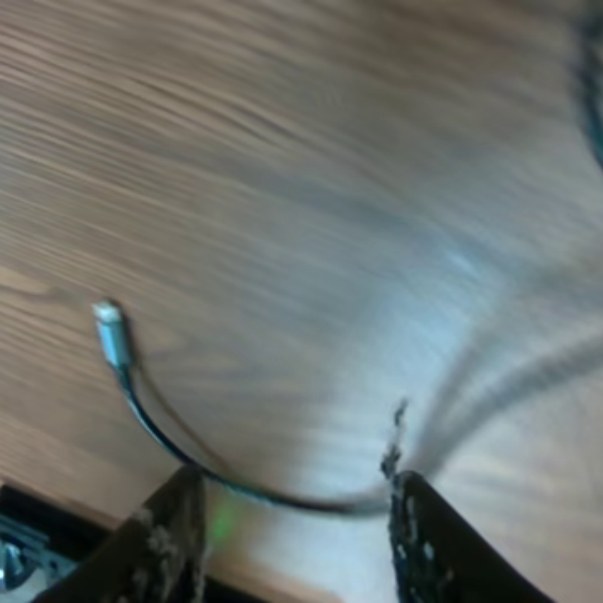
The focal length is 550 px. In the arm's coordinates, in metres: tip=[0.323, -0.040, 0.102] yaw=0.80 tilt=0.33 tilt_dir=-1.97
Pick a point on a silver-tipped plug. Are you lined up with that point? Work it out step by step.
Silver-tipped plug: at (106, 310)
Spot straight below the gripper: (400, 236)
Error right in the picture: about -0.127 m
Error up in the picture: about -0.056 m
Picture right, in the arm's axes = (cos(yaw), sin(yaw)) = (cos(0.80), sin(0.80)) = (0.697, 0.717)
Picture up, in the arm's axes = (-sin(yaw), cos(yaw)) = (-0.717, 0.697)
Move = error right * picture right + error up * picture up = -0.127 * (0.697, 0.717) + (-0.056) * (-0.717, 0.697) = (-0.048, -0.130) m
Goal = tip + move = (0.323, -0.040) + (-0.048, -0.130) = (0.275, -0.170) m
Length of the move = sqrt((-0.048)^2 + (-0.130)^2) = 0.139 m
Lined up (within 0.02 m)? 0.139 >= 0.02, so no
